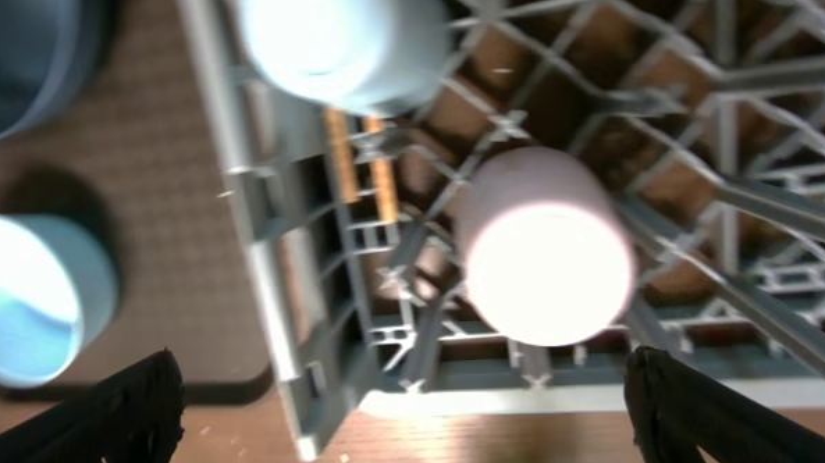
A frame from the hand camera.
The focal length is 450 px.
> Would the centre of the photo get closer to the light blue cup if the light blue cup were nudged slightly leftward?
no
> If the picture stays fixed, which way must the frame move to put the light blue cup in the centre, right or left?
left
